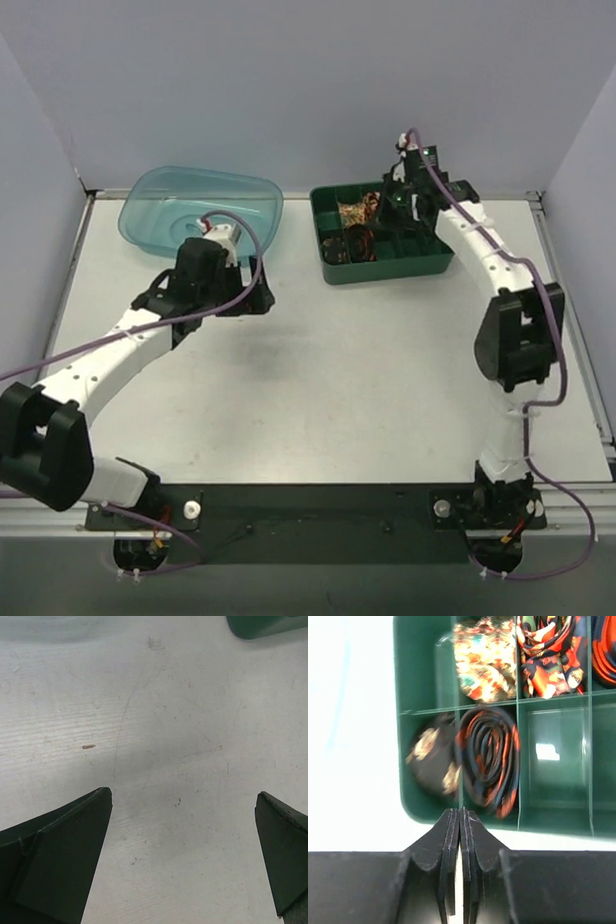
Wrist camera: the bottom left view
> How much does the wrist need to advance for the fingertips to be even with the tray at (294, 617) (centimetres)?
Approximately 19 centimetres.
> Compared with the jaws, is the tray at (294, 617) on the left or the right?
I'm going with right.
